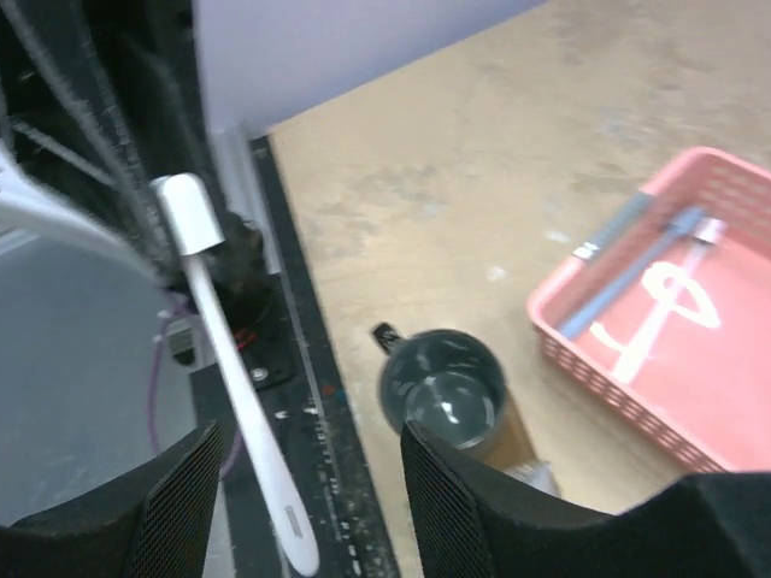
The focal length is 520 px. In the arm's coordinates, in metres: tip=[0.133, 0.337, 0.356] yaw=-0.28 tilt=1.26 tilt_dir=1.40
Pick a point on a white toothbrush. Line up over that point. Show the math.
White toothbrush: pixel (181, 192)
Spot straight below the gripper: (442, 531)
Gap right in the image ≈ -0.038 m
Gap up in the image ≈ 0.075 m
Image right, in the arm's axes = (cos(yaw), sin(yaw)) = (cos(-0.28), sin(-0.28)) = (0.961, -0.276)
Image up, in the arm's axes = (-sin(yaw), cos(yaw)) = (0.276, 0.961)
Move = gap right × image right + gap up × image up = -0.038 × (0.961, -0.276) + 0.075 × (0.276, 0.961) = (-0.016, 0.083) m
Goal = tip + move = (0.133, 0.337) + (-0.016, 0.083) = (0.117, 0.420) m
Length of the move = √((-0.016)² + 0.083²) = 0.085 m
Lined up to begin with (within 0.02 m)? 0.085 ≥ 0.02, so no
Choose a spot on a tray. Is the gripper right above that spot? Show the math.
Tray: pixel (721, 396)
Spot straight below the gripper: (442, 531)
Gap right in the image ≈ 0.230 m
Gap up in the image ≈ 0.089 m
Image right, in the arm's axes = (cos(yaw), sin(yaw)) = (cos(-0.28), sin(-0.28)) = (0.961, -0.276)
Image up, in the arm's axes = (-sin(yaw), cos(yaw)) = (0.276, 0.961)
Move = gap right × image right + gap up × image up = 0.230 × (0.961, -0.276) + 0.089 × (0.276, 0.961) = (0.246, 0.022) m
Goal = tip + move = (0.133, 0.337) + (0.246, 0.022) = (0.379, 0.359) m
Length of the move = √(0.246² + 0.022²) = 0.247 m
Lined up (within 0.02 m)? 0.247 ≥ 0.02, so no
